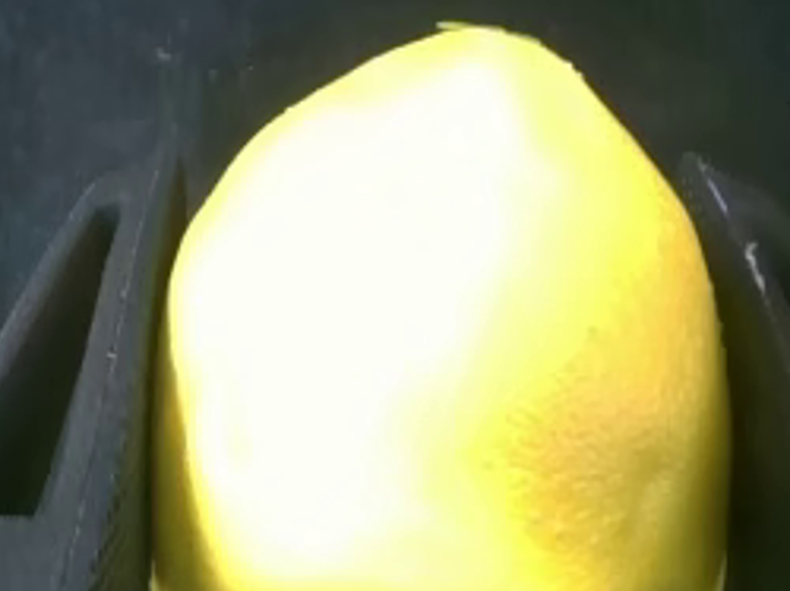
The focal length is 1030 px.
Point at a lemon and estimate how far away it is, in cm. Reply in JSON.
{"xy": [440, 440], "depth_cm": 9.0}
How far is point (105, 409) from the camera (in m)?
0.10
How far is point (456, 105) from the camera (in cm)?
10.5
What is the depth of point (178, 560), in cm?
10.1
